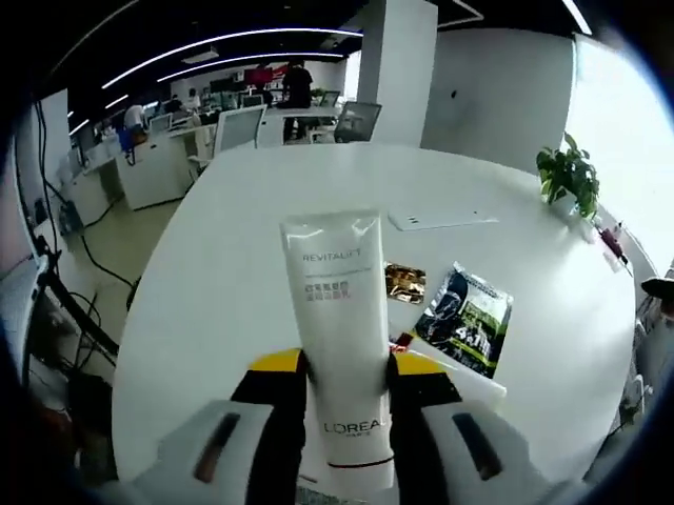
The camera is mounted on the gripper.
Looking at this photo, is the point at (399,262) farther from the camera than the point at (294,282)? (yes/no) Yes
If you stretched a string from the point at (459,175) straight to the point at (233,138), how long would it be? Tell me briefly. Roughly 1370 millimeters in a straight line.
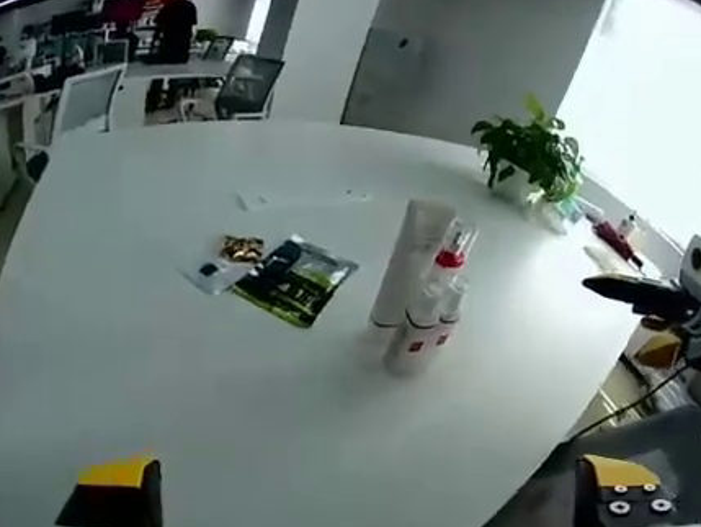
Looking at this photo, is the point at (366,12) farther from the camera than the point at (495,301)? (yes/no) Yes
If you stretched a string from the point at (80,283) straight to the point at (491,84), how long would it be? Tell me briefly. Roughly 2989 millimeters in a straight line.
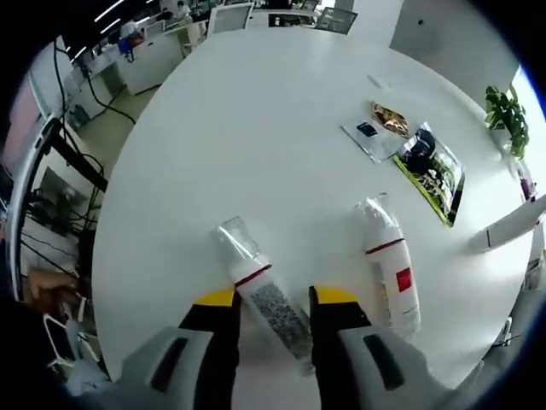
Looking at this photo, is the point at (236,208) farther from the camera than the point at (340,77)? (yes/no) No
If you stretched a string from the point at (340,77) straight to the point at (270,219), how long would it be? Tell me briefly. Roughly 297 millimeters in a straight line.
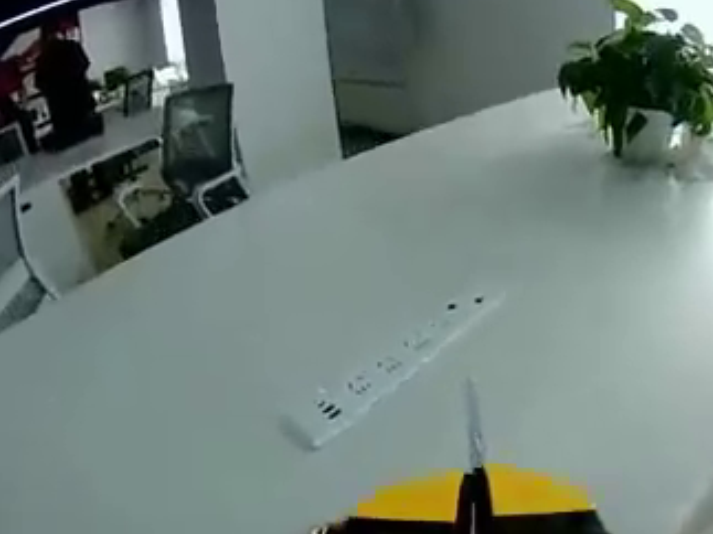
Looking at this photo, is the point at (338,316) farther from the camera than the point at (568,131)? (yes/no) No
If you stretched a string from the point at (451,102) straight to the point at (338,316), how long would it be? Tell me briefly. Roughly 2717 millimeters in a straight line.
